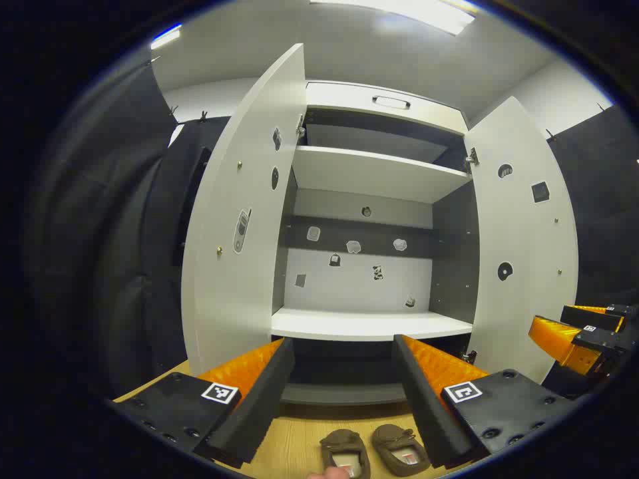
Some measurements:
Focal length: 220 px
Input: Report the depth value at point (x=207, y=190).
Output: Around 0.157 m
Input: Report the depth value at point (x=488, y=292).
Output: Around 0.349 m
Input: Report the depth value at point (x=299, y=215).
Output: Around 0.758 m
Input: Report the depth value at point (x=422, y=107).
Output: Around 0.534 m
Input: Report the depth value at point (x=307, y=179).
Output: Around 0.705 m
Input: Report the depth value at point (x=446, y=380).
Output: Around 0.067 m
